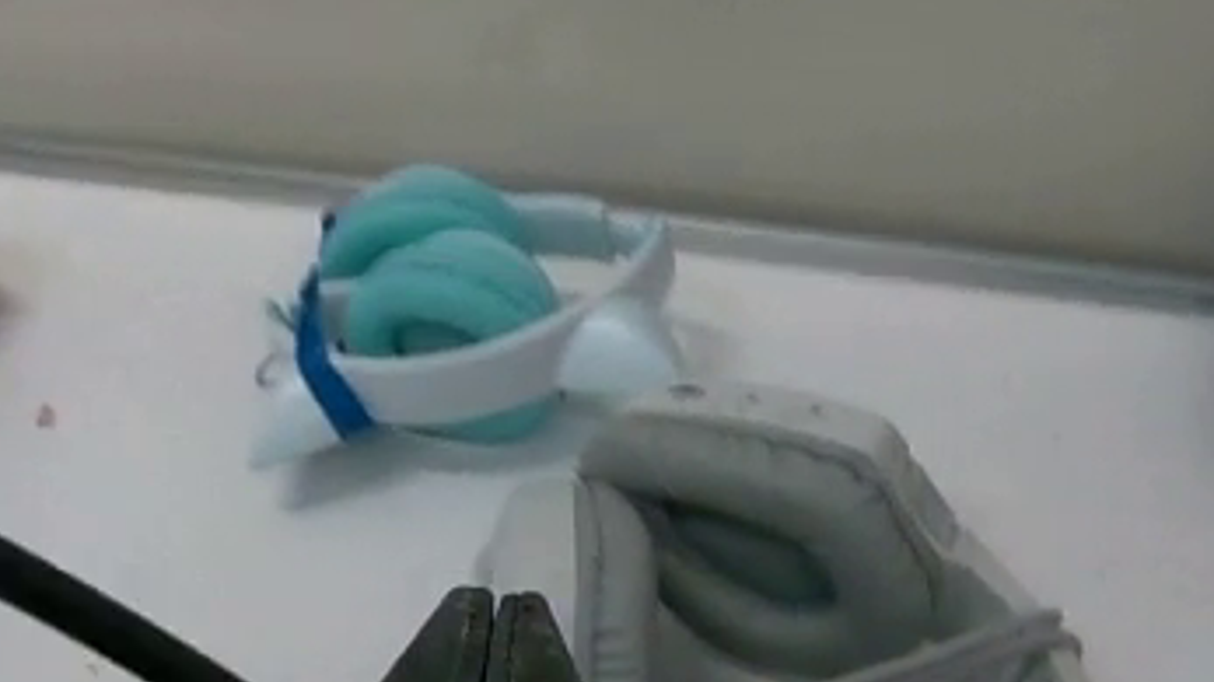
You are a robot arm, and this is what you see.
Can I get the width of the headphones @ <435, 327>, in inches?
6.0
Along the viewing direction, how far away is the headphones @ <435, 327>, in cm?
52.0
